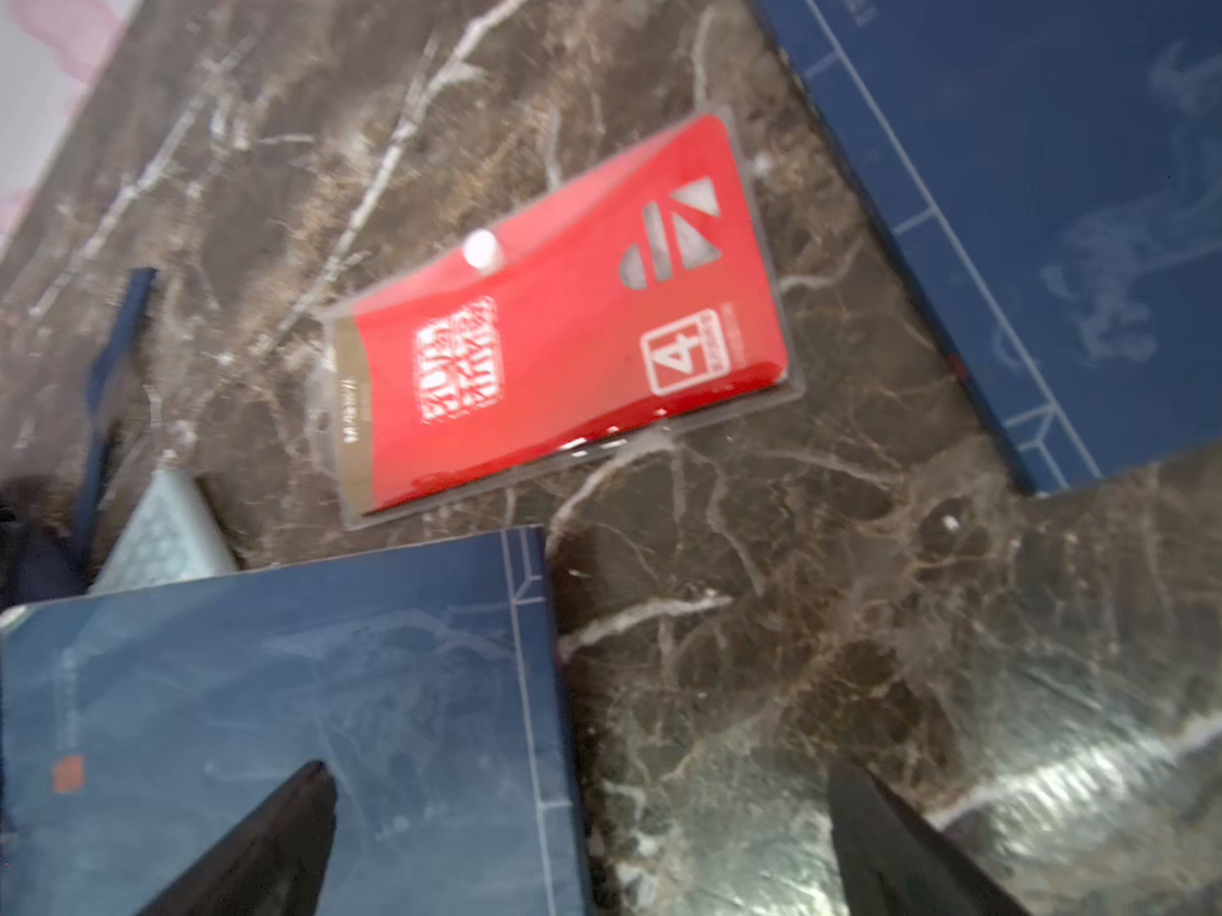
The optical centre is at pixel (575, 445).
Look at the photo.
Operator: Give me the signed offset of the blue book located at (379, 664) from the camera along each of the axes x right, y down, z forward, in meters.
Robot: (-0.053, 0.052, 0.138)
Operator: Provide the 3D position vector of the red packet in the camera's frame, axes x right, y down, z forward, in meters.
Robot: (-0.026, -0.027, 0.172)
